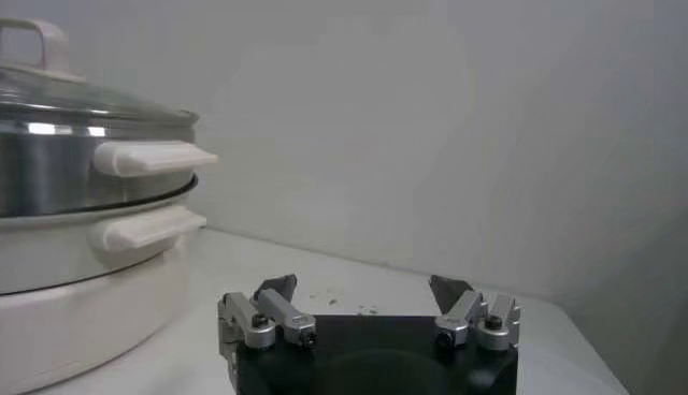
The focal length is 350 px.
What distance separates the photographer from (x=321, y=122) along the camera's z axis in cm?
58.0

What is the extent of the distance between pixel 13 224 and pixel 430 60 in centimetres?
49.5

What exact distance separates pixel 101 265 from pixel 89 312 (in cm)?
3.9

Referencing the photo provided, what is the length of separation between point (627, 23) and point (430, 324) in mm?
513

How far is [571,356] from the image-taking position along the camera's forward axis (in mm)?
421

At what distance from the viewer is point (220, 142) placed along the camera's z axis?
62.6 cm

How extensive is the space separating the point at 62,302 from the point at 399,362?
0.264 meters

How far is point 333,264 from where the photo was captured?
1.929 ft

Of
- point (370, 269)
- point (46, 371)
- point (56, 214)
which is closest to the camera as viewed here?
point (56, 214)

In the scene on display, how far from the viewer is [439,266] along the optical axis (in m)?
0.579

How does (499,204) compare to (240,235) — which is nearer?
(499,204)

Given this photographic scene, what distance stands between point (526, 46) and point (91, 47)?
755mm

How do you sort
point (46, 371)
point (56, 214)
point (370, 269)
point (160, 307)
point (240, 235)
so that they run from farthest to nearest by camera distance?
point (240, 235)
point (370, 269)
point (160, 307)
point (46, 371)
point (56, 214)

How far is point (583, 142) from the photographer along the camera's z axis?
0.488 m

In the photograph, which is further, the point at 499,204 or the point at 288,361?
the point at 499,204

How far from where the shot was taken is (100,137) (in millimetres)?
253

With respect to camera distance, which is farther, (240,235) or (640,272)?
(240,235)

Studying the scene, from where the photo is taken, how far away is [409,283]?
0.553 meters

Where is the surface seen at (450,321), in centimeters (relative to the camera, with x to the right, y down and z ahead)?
(4.5, 5.4, 15.5)

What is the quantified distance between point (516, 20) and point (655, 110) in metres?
0.216

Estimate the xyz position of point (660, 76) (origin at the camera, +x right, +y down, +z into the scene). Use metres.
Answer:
(0.403, -0.158, 0.450)

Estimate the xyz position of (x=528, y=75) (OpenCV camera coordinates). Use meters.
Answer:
(0.251, -0.172, 0.486)

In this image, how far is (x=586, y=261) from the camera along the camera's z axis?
0.522 meters
